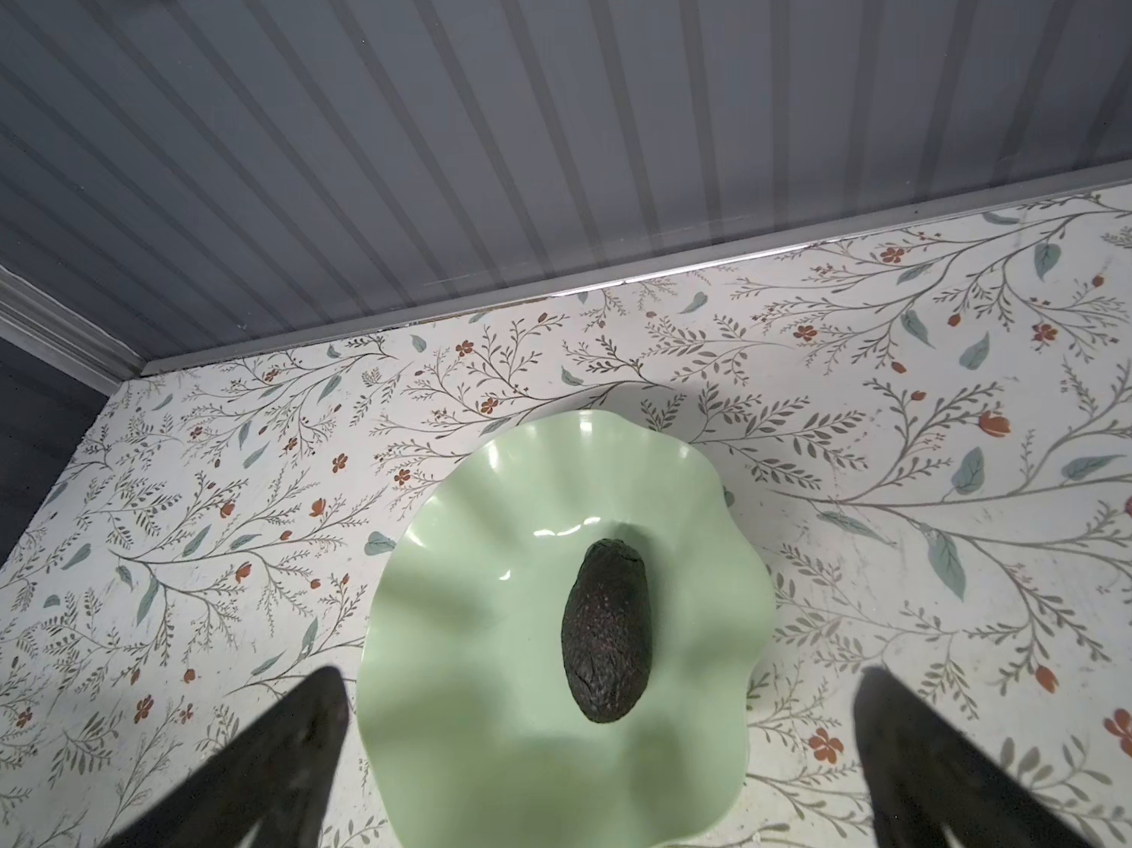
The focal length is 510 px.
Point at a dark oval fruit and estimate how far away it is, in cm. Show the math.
Pixel: (605, 617)
Edge pixels: (561, 632), (651, 629)
Size in the image = sqrt((651 - 561)^2 + (632 - 629)^2) = 90 px
Real size: about 4.8 cm
Distance = focal length * real size / size in the image = 510 * 4.8 / 90 = 27.2 cm
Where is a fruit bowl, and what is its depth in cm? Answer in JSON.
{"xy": [514, 788], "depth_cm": 26.8}
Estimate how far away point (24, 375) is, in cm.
59.7
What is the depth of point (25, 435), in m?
0.592
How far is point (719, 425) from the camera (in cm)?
36.4
